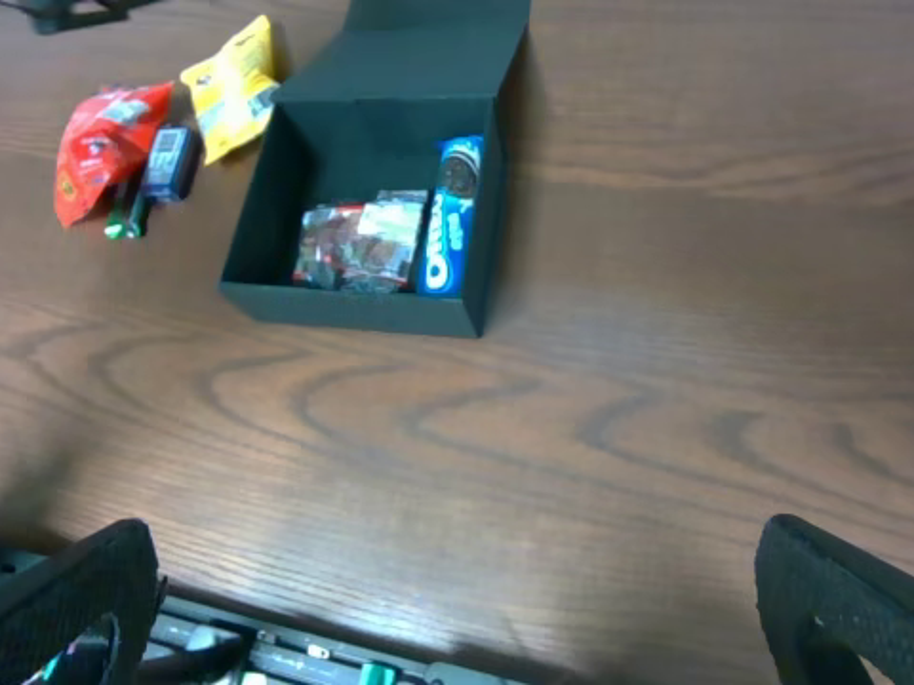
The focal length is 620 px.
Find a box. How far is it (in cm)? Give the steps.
Location: (397, 92)
Edges: (263, 144), (505, 174)
Apparent span = sqrt((505 - 263)^2 + (174 - 144)^2) = 244 px
Actual span ≈ 21.1 cm
Distance = focal length * actual span / apparent span = 620 * 21.1 / 244 = 53.6 cm
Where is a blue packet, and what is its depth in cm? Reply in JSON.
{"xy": [450, 219], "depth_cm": 49.5}
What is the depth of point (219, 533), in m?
0.489
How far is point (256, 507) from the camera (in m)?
0.491
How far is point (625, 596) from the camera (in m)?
0.417
